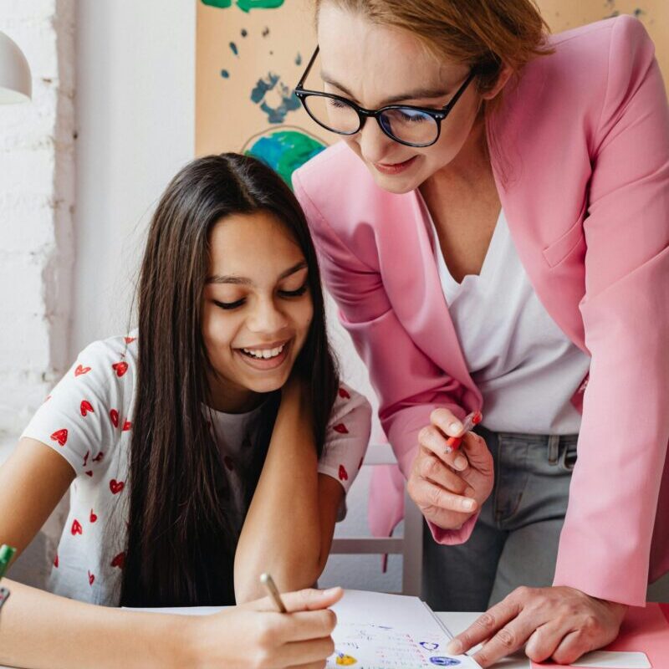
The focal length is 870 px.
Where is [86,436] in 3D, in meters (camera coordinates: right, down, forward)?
(-0.33, 0.13, 1.14)

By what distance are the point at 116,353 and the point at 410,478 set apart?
1.48 ft

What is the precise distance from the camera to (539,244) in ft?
3.47

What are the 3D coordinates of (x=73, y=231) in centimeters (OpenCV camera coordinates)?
(-54, -21, 178)

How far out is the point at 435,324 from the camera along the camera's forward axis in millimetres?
1187

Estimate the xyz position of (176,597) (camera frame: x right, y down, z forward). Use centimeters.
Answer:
(-21, 35, 117)

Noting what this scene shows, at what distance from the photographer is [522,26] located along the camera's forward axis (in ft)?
3.13

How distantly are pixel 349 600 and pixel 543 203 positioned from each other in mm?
528

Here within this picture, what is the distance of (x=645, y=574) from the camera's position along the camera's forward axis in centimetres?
94

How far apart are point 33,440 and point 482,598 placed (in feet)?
2.45

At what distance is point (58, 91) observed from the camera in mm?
1701

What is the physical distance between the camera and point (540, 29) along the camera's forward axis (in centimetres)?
100

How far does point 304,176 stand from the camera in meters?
1.23

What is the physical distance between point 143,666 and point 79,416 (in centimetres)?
42

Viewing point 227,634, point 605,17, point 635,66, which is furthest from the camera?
point 605,17

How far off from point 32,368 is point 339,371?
675 millimetres

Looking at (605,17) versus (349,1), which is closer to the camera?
(349,1)

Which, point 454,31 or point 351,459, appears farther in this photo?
point 351,459

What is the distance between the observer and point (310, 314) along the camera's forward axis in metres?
1.18

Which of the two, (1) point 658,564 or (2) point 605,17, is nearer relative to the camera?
(1) point 658,564

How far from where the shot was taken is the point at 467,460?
1080mm

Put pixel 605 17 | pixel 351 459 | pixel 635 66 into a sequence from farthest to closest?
pixel 605 17 > pixel 351 459 > pixel 635 66

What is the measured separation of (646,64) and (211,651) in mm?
811
